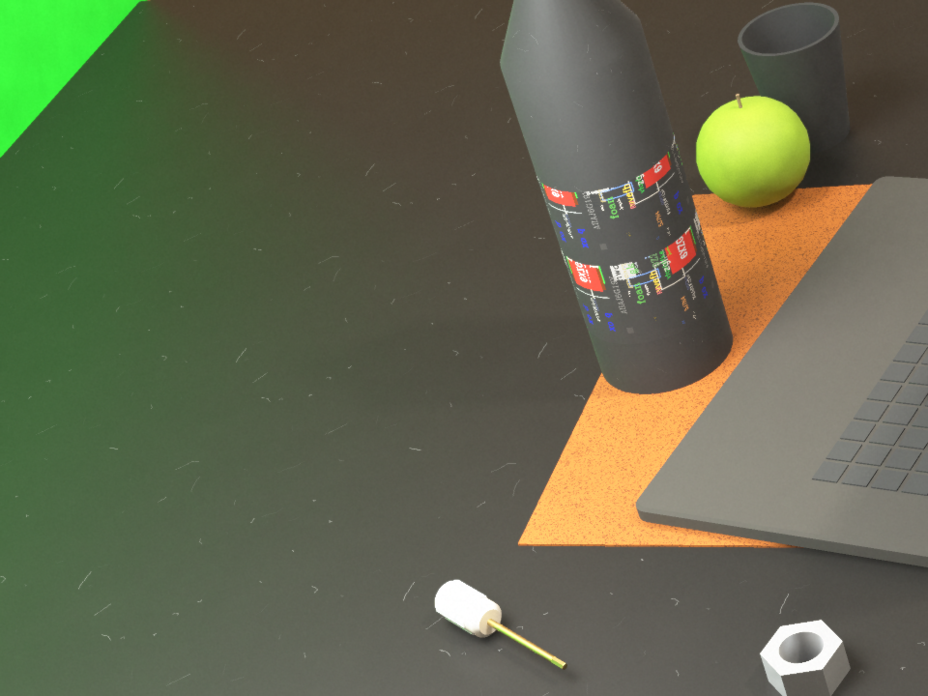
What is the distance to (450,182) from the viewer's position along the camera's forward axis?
74.46 inches

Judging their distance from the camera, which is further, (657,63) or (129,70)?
(129,70)

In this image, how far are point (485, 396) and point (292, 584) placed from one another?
195 mm

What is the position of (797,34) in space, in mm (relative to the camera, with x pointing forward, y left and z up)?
(1777, -237, 223)

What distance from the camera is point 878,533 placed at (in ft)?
4.566

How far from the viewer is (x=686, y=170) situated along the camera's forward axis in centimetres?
180.1

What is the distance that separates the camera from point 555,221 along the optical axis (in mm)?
1542

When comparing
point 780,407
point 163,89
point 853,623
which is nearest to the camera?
point 853,623

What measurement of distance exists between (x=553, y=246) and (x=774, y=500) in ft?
1.255

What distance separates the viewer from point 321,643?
1.482 meters

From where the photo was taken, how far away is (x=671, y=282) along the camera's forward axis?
1.542 metres

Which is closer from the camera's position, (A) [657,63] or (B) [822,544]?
(B) [822,544]

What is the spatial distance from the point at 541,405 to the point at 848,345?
0.204 m

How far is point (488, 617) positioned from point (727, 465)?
17.3 cm

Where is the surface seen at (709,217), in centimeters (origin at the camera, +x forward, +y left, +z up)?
(173.7, -17.0, 9.0)

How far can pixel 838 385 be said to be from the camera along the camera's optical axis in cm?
151.4

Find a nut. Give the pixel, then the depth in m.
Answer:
(799, 650), 1.341 m

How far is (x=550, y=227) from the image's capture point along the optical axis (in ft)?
5.883
